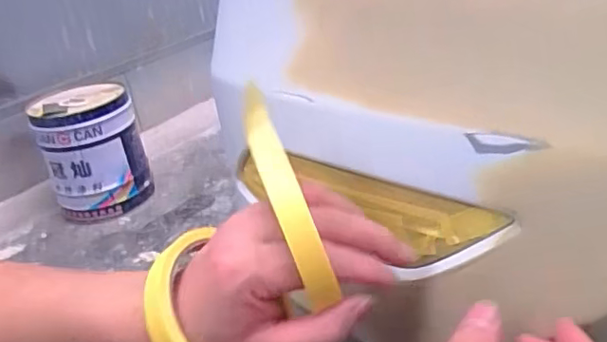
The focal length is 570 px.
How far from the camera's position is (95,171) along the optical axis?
1675 millimetres

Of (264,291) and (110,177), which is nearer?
(264,291)

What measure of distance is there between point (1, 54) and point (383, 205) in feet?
6.564

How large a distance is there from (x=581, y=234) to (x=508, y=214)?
34mm

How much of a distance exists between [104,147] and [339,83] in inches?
57.23

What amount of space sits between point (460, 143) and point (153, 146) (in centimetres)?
201.7

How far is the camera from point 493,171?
0.885 ft

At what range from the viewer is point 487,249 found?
28.2 cm

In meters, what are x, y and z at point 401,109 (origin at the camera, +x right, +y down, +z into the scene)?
(0.051, -0.032, 0.298)

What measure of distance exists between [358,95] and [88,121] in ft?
4.786

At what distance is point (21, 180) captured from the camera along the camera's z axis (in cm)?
191.9

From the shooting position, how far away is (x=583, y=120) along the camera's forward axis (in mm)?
234

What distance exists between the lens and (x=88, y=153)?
1657 millimetres

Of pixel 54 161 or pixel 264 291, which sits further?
pixel 54 161

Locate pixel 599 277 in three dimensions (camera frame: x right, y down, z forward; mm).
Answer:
(124, 45, 240)

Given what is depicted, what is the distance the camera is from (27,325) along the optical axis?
0.343m

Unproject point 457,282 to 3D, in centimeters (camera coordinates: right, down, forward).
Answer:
(8.0, 5.8, 29.8)

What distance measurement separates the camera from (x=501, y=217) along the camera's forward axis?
27.4cm

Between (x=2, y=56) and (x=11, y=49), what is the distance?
3.9 centimetres

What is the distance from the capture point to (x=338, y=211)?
0.972ft

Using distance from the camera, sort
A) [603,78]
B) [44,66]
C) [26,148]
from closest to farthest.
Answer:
[603,78], [26,148], [44,66]

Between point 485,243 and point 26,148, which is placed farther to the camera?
point 26,148

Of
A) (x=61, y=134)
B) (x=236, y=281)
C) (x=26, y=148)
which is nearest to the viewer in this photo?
(x=236, y=281)
